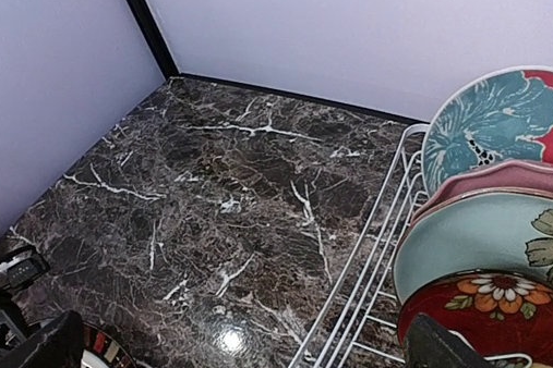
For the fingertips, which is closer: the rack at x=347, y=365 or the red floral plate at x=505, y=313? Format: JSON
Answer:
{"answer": "red floral plate"}
